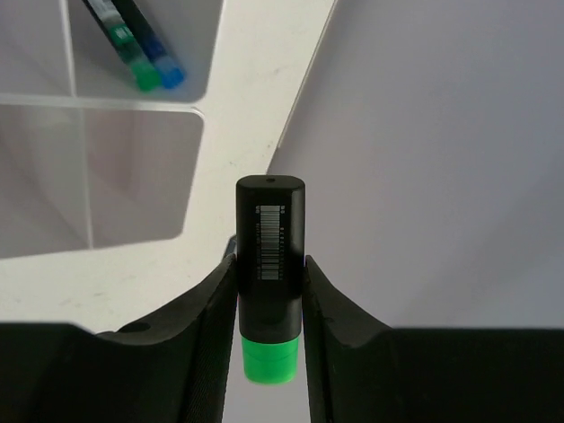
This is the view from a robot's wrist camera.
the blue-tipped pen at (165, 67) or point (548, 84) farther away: point (548, 84)
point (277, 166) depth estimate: 60.0 centimeters
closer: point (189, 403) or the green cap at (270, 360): point (189, 403)
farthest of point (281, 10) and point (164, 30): point (281, 10)
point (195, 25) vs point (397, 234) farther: point (397, 234)
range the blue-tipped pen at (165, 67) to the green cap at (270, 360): 12.9 centimeters
